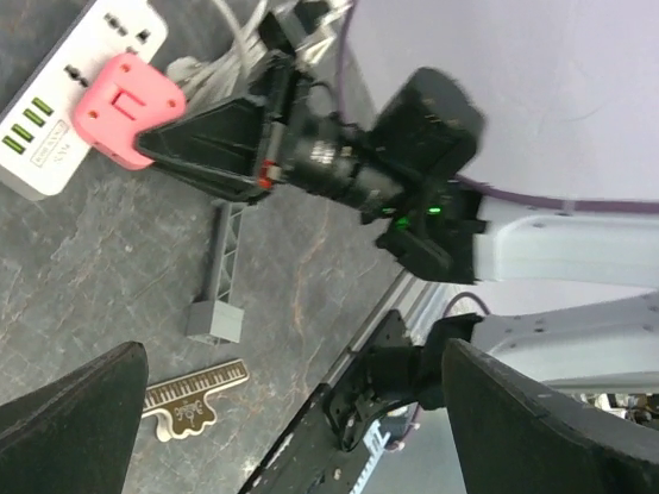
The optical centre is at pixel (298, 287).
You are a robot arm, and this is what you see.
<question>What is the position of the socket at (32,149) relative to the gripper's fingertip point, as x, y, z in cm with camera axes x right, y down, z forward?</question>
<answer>[-16.2, -10.4, 16.7]</answer>
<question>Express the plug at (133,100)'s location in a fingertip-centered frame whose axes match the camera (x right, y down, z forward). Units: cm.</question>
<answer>[-10.9, -14.5, 19.7]</answer>
